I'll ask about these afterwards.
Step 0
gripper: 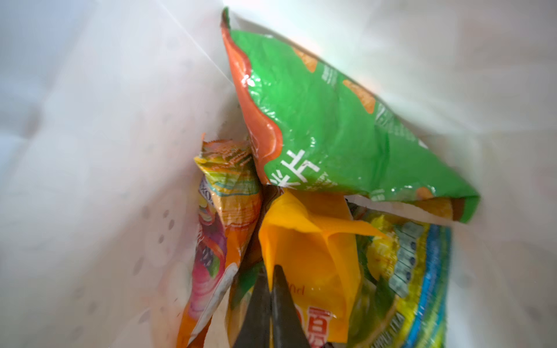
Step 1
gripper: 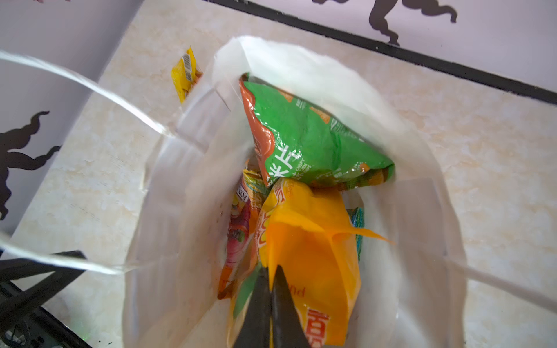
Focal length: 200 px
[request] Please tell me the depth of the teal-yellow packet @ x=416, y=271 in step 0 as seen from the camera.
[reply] 9.1cm
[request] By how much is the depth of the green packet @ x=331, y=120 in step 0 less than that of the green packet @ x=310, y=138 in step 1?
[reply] 6.7cm
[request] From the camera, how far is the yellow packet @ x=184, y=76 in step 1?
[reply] 33.8cm
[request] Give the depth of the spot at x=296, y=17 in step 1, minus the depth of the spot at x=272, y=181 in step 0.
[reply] 34.3cm
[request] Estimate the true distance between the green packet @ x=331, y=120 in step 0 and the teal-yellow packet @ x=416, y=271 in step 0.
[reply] 7.8cm
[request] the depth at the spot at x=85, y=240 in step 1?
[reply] 39.7cm
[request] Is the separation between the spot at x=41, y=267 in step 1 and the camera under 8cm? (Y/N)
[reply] N
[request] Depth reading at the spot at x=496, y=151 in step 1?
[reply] 33.1cm
